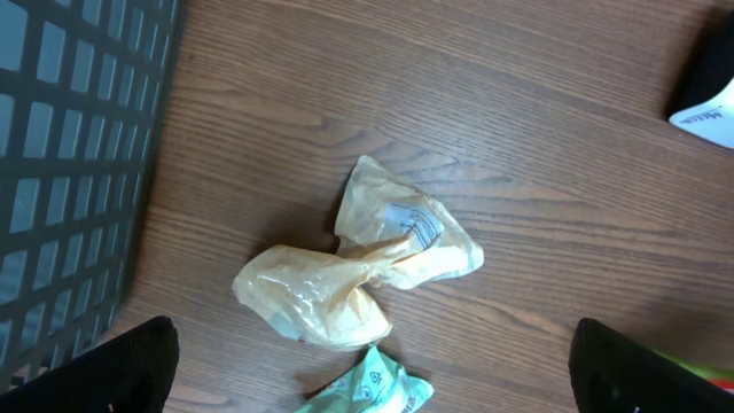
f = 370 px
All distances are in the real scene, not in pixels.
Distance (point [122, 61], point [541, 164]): 35 cm
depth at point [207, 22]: 33 cm
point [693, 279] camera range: 38 cm
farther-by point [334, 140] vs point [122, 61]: 10 cm
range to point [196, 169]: 34 cm
